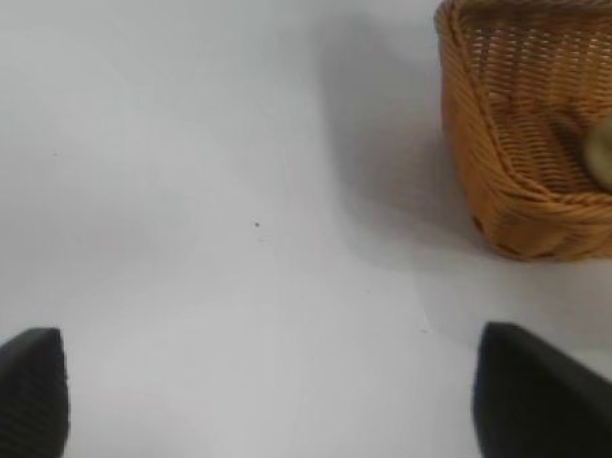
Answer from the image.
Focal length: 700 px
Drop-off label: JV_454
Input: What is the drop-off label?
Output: The drop-off label is JV_454.
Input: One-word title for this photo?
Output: Basket
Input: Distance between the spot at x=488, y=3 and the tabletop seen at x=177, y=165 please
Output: 0.242 m
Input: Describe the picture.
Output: A brown wicker basket with a roundish object inside sits on a plain white surface, with dark gripper fingers at the bottom corners.
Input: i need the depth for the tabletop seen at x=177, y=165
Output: 0.479 m
